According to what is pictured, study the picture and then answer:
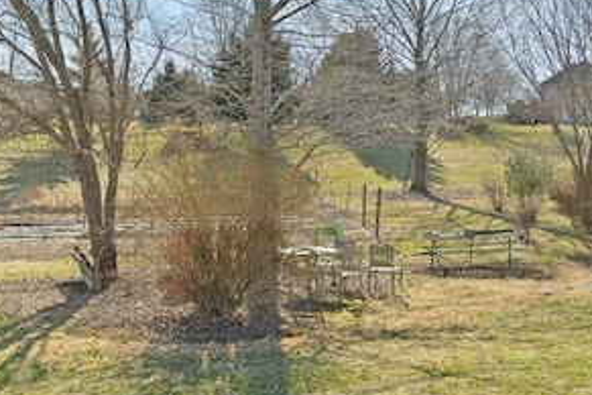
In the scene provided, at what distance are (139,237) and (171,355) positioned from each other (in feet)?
5.78

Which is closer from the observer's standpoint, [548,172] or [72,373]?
[72,373]

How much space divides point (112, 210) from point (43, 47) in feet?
6.93

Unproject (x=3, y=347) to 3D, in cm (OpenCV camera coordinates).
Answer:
(-266, 137, 759)

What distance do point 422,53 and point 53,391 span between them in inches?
663

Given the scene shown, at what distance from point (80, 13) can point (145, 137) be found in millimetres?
1720

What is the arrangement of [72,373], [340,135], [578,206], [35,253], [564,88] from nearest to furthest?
[72,373] → [340,135] → [578,206] → [35,253] → [564,88]

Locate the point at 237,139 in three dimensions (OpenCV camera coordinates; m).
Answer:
(-0.65, -0.66, 8.87)

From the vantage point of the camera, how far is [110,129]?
1028 centimetres

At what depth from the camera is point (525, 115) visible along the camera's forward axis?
26.0 metres

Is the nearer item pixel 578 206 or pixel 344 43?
pixel 344 43

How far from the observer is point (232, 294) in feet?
27.0

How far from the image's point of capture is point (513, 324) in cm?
782

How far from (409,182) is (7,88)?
22304 millimetres

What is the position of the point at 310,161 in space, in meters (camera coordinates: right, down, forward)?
(0.19, -0.43, 9.12)

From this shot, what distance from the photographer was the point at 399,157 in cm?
3761

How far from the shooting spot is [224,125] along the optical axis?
925 cm

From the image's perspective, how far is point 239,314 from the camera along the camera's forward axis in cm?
856

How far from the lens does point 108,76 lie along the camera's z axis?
33.5 feet

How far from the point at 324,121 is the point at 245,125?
0.95m

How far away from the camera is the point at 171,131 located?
834 centimetres

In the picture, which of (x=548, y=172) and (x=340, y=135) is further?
(x=548, y=172)

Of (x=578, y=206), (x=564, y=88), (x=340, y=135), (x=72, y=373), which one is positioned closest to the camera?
(x=72, y=373)
